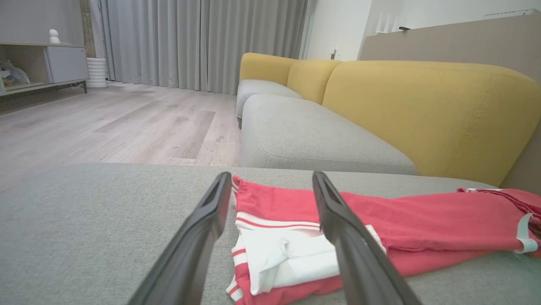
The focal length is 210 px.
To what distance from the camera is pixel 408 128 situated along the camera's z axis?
2.567 ft

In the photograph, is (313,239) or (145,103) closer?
(313,239)

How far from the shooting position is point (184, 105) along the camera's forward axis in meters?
2.358

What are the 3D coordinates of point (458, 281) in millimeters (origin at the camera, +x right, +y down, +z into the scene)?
(201, 128, 208)

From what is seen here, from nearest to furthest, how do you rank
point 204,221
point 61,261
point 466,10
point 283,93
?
point 204,221 < point 61,261 < point 466,10 < point 283,93

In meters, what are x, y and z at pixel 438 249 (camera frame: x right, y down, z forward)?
(0.189, 0.099, 0.224)

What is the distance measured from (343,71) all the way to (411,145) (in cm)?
80.8

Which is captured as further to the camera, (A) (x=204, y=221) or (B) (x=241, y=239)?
(B) (x=241, y=239)

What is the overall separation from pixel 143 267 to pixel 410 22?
212.3cm

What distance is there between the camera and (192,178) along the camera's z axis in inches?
13.39

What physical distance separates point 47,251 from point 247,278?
0.196 metres

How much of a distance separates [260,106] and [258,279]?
3.294ft

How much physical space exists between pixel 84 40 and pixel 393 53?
3.270m

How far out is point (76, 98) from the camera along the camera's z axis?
200.2 cm

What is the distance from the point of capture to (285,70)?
262.2 cm

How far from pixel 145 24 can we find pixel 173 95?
47.92 inches

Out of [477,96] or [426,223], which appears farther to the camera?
[477,96]

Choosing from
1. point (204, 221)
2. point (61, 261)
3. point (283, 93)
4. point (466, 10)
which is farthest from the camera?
point (283, 93)

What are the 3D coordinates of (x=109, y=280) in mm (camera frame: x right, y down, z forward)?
(-137, 102, 169)

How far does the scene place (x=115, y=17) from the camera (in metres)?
2.815

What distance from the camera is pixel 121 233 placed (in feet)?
0.704

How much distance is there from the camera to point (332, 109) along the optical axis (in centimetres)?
143.2

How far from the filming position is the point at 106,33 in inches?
113.20
